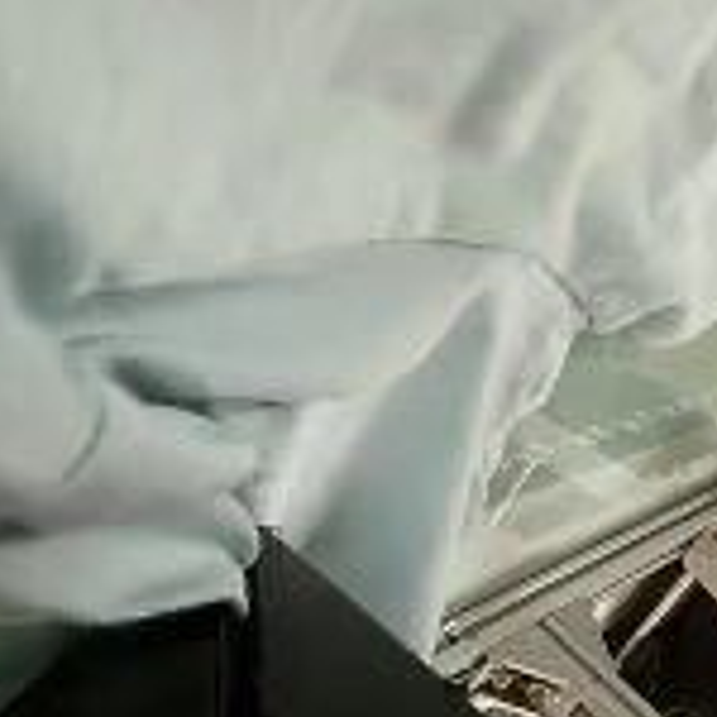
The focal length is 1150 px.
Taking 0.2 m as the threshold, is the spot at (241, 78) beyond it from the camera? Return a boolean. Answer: false
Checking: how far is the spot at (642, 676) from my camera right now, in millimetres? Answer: about 617 mm
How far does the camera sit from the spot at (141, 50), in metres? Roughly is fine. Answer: about 0.13 m
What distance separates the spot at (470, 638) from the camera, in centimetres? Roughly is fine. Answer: about 37 cm
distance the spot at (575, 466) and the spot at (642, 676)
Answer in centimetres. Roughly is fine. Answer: about 29 cm
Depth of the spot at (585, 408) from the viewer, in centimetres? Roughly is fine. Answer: about 33 cm
